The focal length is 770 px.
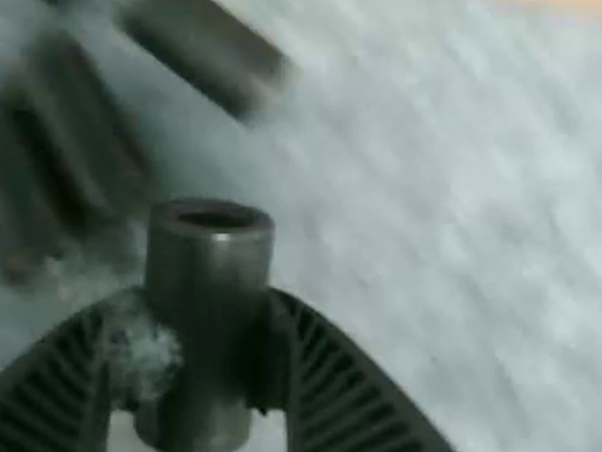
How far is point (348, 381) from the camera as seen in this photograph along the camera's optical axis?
10.6cm

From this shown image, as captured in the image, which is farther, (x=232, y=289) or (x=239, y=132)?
(x=239, y=132)

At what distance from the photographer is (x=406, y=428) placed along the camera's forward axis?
0.097 meters

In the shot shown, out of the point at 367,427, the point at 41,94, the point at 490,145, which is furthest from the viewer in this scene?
the point at 490,145

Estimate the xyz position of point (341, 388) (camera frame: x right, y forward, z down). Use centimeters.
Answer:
(0.5, 10.5, 2.1)

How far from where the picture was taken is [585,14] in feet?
0.610

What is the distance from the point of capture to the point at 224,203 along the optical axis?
4.82 inches

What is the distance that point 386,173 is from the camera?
0.561 feet

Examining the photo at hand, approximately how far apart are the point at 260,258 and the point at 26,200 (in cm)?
5.7

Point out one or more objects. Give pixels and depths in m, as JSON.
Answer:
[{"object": "sleeve", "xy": [207, 328], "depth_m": 0.112}]

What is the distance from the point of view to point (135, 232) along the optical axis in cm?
15.9

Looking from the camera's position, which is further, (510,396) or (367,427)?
(510,396)

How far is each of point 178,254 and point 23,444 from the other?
0.106 ft

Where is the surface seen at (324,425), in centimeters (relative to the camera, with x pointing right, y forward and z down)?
(0.3, 9.8, 2.5)

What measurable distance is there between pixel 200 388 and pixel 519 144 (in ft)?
0.327

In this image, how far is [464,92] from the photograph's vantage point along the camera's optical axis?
0.178 metres

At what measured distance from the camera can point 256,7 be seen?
0.174 metres

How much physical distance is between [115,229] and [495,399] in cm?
8.6
